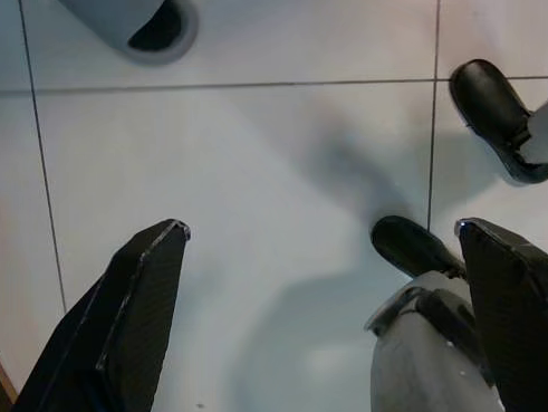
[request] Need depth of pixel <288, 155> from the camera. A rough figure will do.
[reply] Estimated at 0.60 metres.
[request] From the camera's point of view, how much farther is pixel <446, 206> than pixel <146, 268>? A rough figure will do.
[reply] Around 0.52 metres deeper.
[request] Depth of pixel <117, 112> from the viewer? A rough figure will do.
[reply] 0.62 metres or so.
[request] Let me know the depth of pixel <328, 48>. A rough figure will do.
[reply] The camera is 0.56 metres from pixel <328, 48>.
